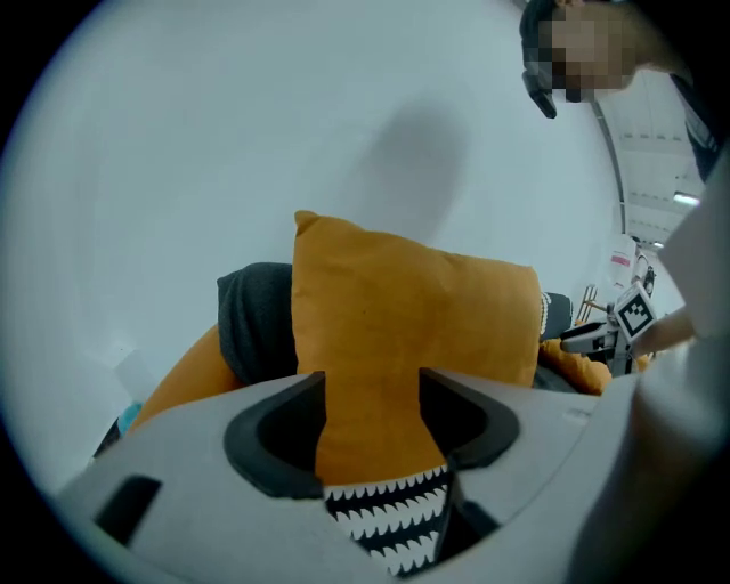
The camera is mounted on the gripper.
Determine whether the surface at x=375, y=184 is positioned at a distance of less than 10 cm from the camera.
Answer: No.
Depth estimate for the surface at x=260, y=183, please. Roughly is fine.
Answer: 24 cm.
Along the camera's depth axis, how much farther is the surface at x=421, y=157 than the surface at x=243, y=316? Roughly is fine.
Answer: 7 cm.
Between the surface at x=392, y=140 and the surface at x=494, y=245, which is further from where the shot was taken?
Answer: The surface at x=494, y=245.
